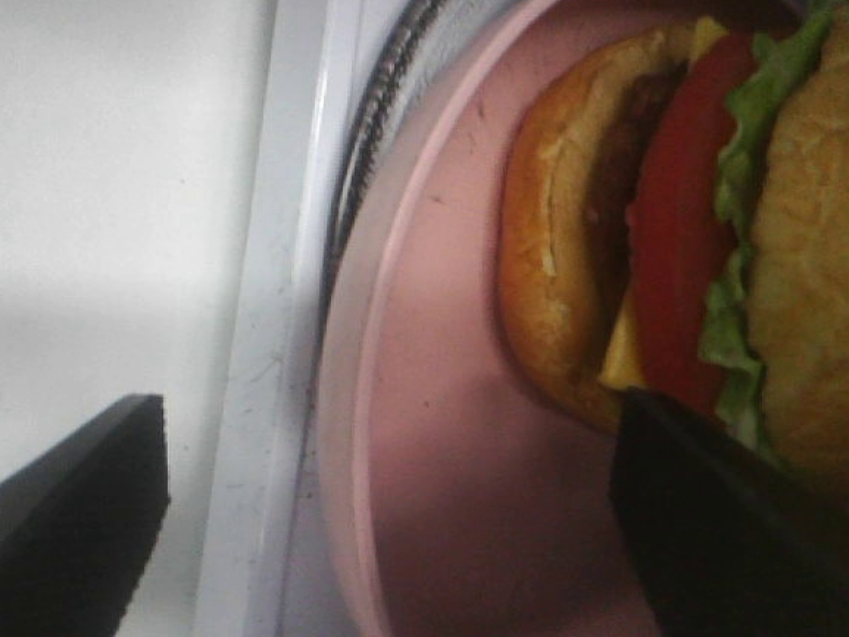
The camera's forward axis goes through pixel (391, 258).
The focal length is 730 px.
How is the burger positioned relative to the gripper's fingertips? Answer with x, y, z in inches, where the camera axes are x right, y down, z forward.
2.1, -1.4, 0.4
